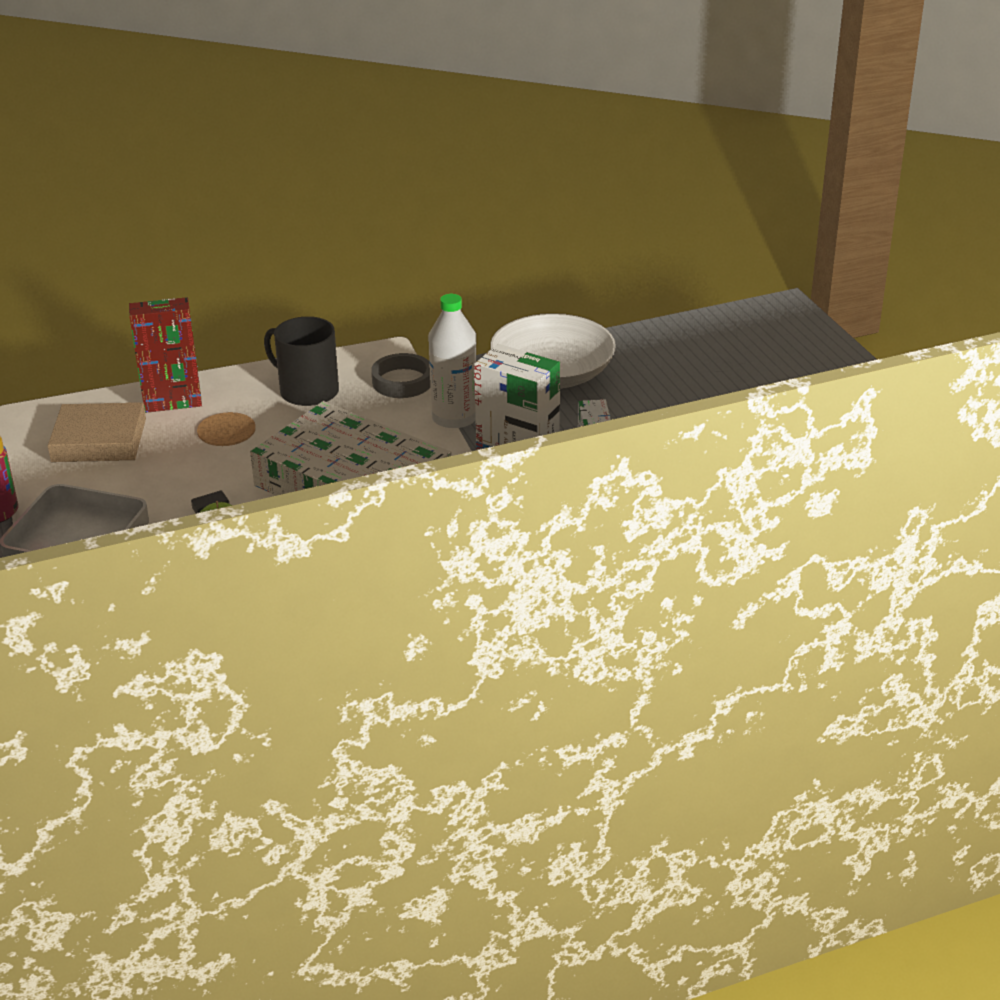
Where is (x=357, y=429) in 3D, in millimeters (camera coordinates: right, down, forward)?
(-200, -99, 2378)

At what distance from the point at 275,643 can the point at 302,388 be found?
2.602ft

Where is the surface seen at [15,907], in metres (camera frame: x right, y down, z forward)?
(-0.535, 0.450, 1.870)

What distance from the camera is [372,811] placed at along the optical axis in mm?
1994

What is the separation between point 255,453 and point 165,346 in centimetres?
26.1

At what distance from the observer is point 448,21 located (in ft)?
17.24

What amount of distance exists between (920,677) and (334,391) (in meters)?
0.95

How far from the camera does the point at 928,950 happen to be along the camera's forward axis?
2517mm

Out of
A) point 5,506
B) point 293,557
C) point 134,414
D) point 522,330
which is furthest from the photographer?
point 522,330

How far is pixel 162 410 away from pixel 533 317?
59.1cm

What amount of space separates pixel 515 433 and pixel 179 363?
522 millimetres

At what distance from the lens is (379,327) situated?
4040mm

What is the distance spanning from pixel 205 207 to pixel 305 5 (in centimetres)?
114.6

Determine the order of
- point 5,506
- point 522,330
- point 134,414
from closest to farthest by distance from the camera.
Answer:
point 5,506
point 134,414
point 522,330

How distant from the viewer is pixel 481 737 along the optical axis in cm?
199.4

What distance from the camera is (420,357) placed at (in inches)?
102.61

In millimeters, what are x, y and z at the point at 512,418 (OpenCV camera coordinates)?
(17, -113, 2350)

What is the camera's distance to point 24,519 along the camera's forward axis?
2.28 m

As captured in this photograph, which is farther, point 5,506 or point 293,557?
point 5,506

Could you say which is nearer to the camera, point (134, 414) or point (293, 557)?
point (293, 557)

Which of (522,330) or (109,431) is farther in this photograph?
(522,330)

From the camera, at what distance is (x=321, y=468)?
230.1cm

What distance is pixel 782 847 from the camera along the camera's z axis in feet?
7.65
